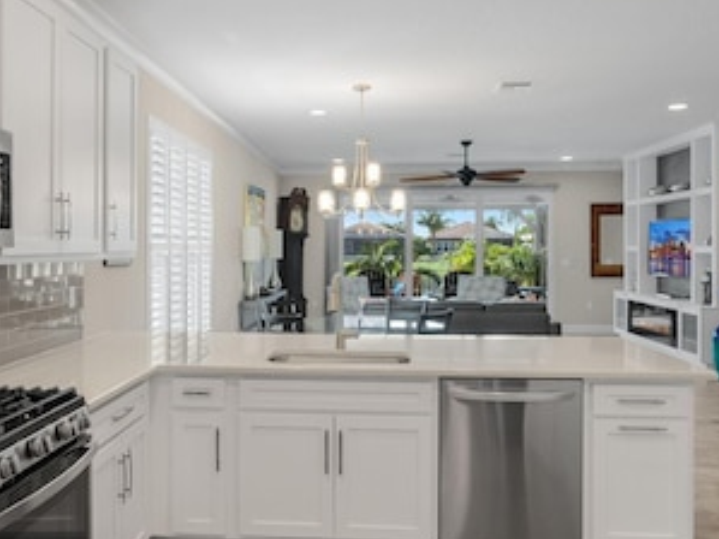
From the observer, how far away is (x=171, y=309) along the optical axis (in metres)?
5.31

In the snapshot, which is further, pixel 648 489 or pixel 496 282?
pixel 496 282

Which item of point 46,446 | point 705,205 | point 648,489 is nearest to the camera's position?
point 46,446

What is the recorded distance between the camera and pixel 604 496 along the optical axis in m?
3.15

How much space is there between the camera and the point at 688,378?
3.03m

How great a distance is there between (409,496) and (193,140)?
370cm

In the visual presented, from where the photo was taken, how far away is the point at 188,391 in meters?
3.19

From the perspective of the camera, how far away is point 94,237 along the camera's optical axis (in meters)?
3.11

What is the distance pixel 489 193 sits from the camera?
11.3 meters

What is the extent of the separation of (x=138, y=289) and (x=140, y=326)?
0.76 feet

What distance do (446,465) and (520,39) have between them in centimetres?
255

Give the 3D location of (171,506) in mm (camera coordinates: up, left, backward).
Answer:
(-1039, 836, -3234)

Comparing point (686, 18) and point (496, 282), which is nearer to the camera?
point (686, 18)

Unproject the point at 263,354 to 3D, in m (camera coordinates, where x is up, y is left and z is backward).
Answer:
(-0.40, 0.46, -3.45)

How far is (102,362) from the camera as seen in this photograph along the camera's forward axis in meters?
3.19

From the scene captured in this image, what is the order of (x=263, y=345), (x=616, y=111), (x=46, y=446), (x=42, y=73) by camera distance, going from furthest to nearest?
(x=616, y=111)
(x=263, y=345)
(x=42, y=73)
(x=46, y=446)

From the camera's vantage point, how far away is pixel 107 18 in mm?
3795

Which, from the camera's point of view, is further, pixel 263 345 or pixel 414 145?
pixel 414 145

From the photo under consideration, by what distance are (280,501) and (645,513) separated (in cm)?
153

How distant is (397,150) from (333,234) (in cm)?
236

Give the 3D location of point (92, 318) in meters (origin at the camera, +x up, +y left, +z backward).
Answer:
(-0.26, 1.45, -3.91)

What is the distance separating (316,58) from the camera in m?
4.71

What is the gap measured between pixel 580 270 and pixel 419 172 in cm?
285
